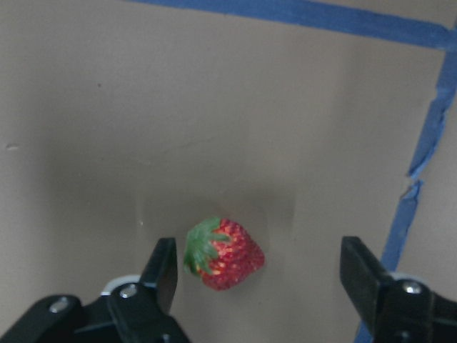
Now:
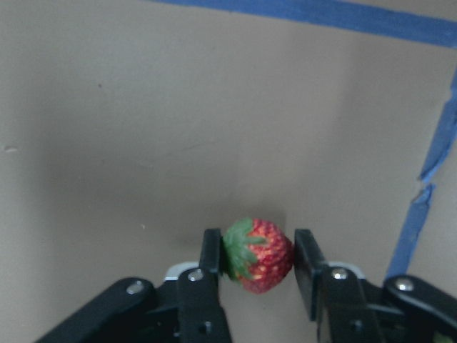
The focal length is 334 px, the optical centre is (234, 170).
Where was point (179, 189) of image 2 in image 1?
[176, 186]
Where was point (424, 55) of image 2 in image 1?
[410, 56]
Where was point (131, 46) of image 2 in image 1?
[130, 47]
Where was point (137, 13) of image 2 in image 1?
[135, 15]
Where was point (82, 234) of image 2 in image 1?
[81, 230]
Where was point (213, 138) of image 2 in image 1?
[209, 136]
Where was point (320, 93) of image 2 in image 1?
[312, 93]
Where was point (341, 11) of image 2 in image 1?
[331, 13]
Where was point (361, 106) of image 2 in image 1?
[351, 104]
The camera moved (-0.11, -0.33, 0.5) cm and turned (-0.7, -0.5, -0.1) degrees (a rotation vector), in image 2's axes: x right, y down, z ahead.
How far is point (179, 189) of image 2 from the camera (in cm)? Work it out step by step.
Match in image 1: (176, 186)
Lens distortion: small
With the camera's turn undone = (176, 186) rotated by (0.7, 0.5, 0.1) degrees = (179, 182)
Shift in y = 182 − 189 = -7 px, too small to triangulate
Depth ≈ 15.3 cm
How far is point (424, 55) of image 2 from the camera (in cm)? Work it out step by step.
Match in image 1: (410, 56)
Lens distortion: small
With the camera's turn undone = (410, 56) rotated by (0.7, 0.5, 0.1) degrees = (415, 51)
Shift in x = 415 − 424 = -9 px, too small to triangulate
Depth ≈ 13.5 cm
